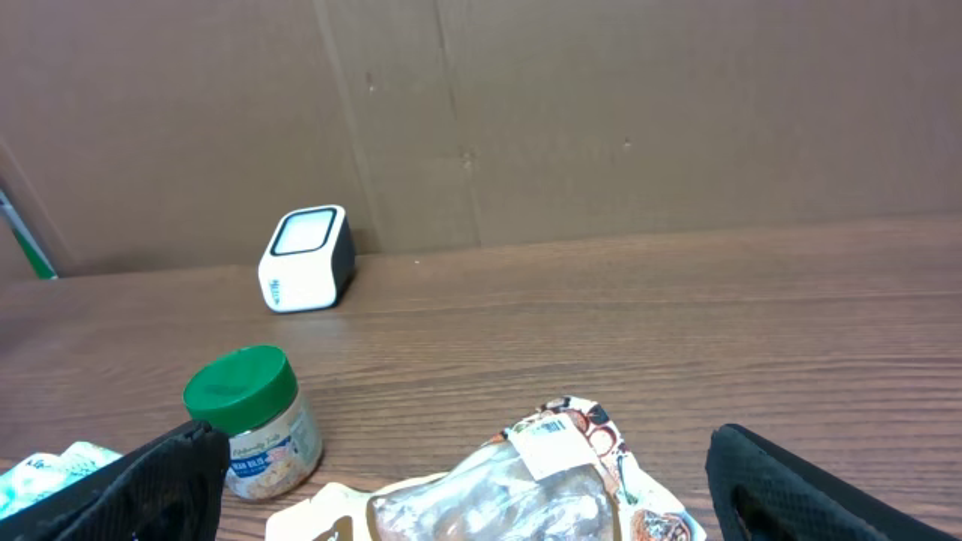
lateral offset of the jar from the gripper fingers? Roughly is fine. Left by 14cm.
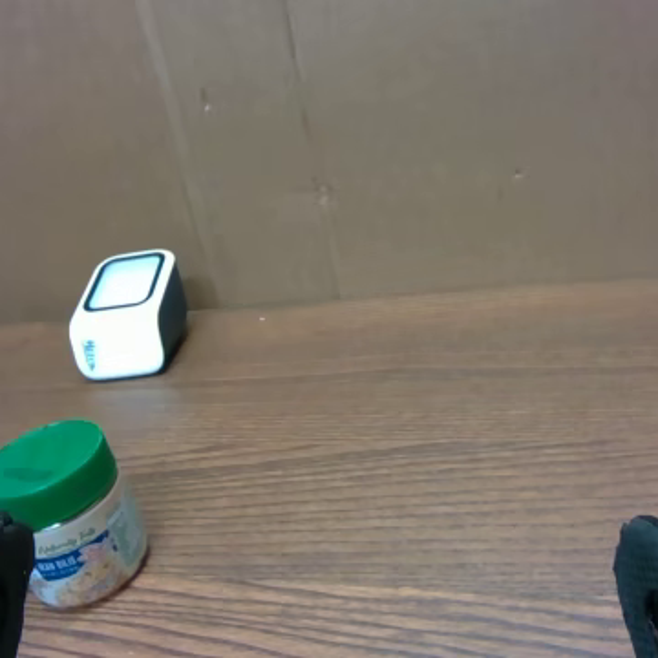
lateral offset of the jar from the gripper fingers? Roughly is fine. Left by 15cm.
